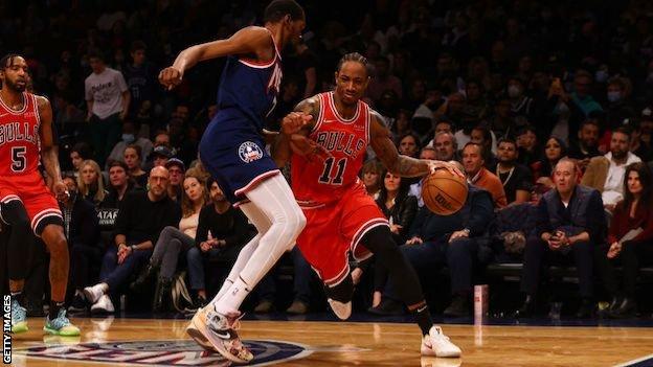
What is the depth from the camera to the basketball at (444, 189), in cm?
1005.8
